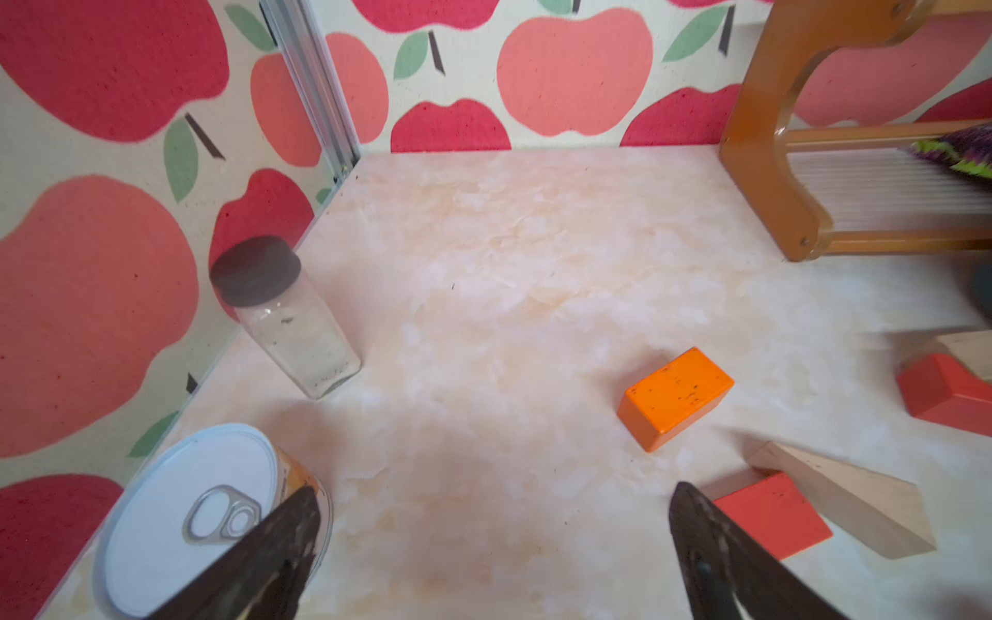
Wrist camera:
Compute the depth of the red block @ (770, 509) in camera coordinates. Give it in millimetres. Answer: 175 millimetres.
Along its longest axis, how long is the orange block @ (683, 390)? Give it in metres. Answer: 0.064 metres.
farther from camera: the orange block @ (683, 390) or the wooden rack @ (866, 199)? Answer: The wooden rack.
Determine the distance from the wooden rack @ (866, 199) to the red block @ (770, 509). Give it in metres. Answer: 0.340 metres.
